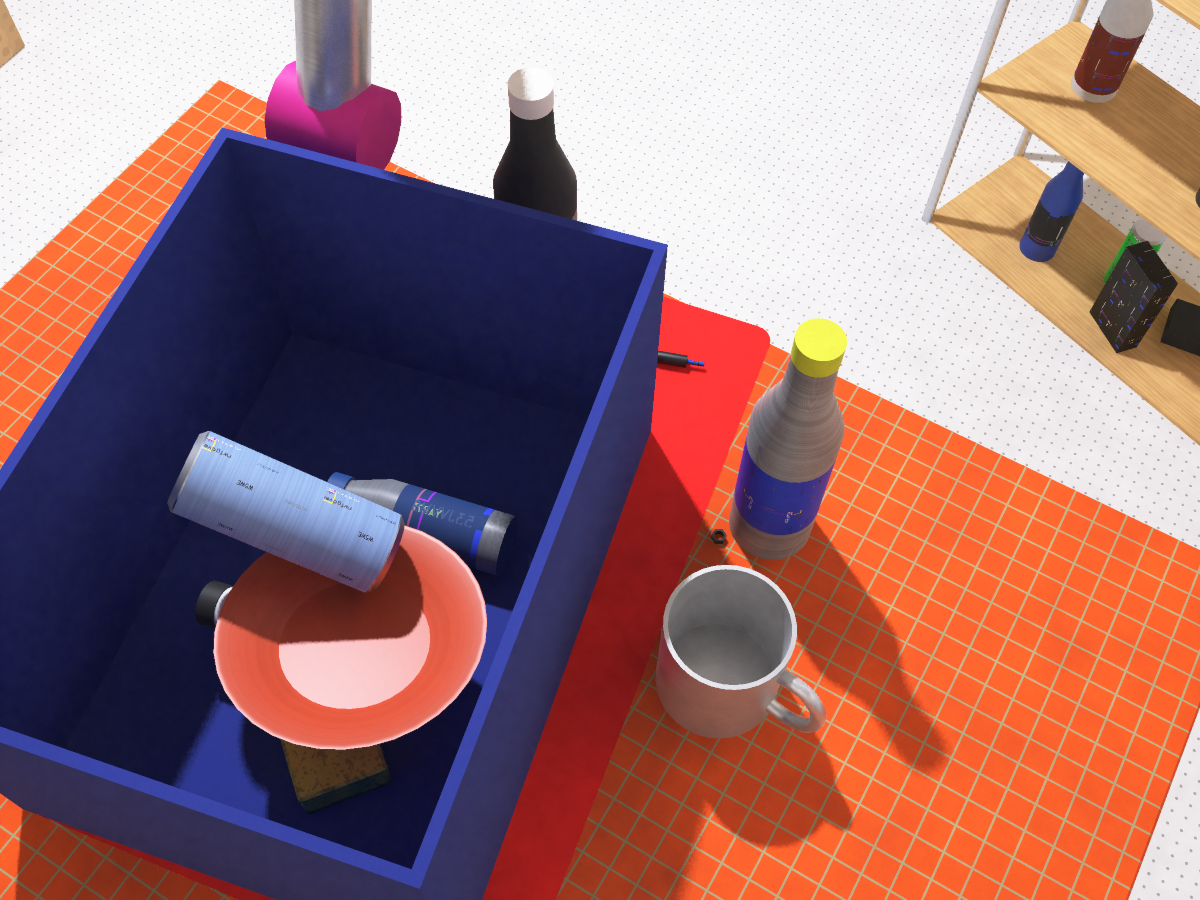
* **nearer to lens (the plug at (676, 359) / the plate at (350, 646)):** The plate.
* **farthest of the spot at (553, 642) and the spot at (720, 383):** The spot at (720, 383).
* **relative depth the spot at (258, 89) wrt the bottle at (443, 519):** 144.0 cm.
